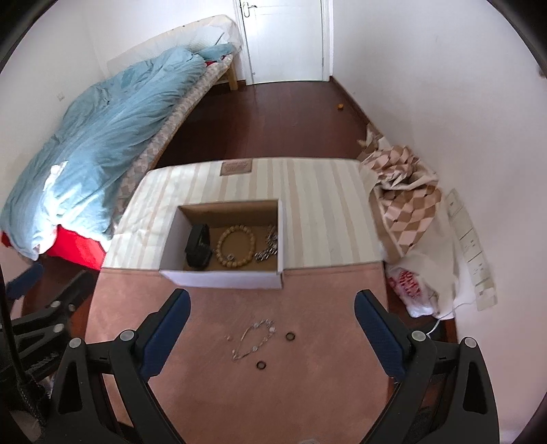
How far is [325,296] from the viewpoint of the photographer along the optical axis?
30.2cm

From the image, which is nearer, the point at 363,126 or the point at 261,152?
the point at 261,152

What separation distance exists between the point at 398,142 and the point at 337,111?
755mm

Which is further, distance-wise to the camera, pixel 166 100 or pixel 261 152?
pixel 261 152

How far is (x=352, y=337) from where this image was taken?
0.264 metres

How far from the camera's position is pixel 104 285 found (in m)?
0.337

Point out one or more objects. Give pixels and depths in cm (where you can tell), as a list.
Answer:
- striped cover (321,212): 38.5 cm
- black watch-like band (198,248)
- thin silver necklace (255,338)
- wooden bead bracelet (236,247)
- silver chain bracelet (268,248)
- pink cloth (308,393): 22.7 cm

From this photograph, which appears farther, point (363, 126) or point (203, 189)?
point (363, 126)

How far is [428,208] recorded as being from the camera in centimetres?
58.6

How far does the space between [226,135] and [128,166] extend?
0.995 m

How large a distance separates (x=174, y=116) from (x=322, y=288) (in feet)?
2.885

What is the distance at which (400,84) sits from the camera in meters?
0.725

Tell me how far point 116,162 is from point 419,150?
116.8 cm

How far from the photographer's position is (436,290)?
48.2 cm

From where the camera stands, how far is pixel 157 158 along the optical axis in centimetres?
66.7

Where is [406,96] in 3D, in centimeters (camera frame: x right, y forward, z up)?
(66.2, 71.6, 67.1)

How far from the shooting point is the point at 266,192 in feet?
1.389

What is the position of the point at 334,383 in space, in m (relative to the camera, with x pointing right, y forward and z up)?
(0.088, 0.231, -0.212)
